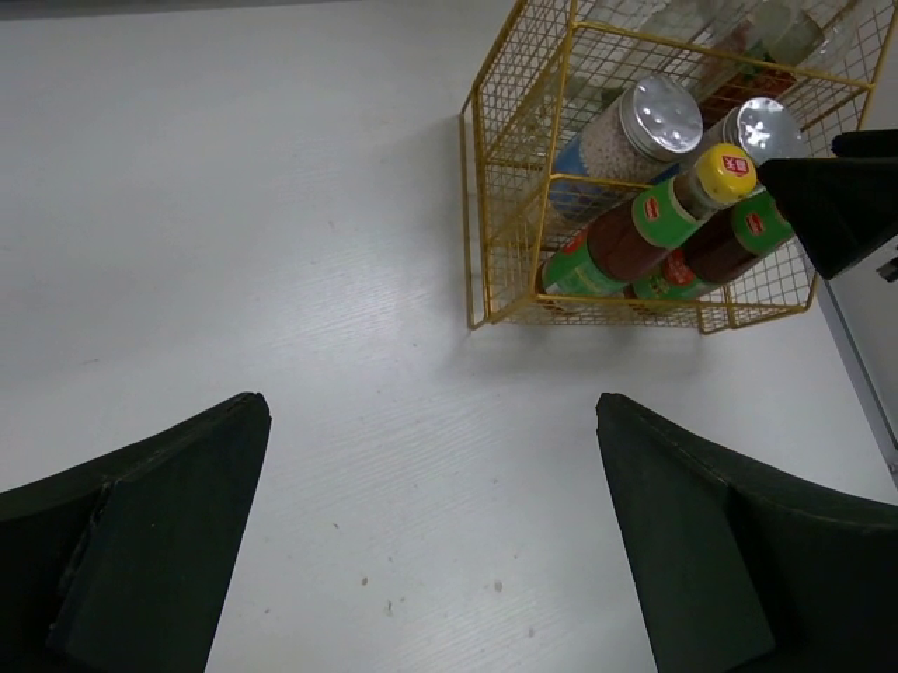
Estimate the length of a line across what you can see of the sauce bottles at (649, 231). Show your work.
True size ≈ 4.2 cm
Opposite edges: (627, 202), (667, 255)
Size in the image = sqrt((667 - 627)^2 + (255 - 202)^2) = 66 px
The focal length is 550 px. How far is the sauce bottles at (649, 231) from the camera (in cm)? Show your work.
Distance = focal length * true size / size in the image = 550 * 4.2 / 66 = 35.0 cm
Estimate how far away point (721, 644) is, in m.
0.082
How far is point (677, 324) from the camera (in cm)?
55.2
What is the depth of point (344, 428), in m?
0.430
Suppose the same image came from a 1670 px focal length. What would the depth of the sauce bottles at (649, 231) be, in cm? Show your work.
Distance = focal length * true size / size in the image = 1670 * 4.2 / 66 = 106.3 cm
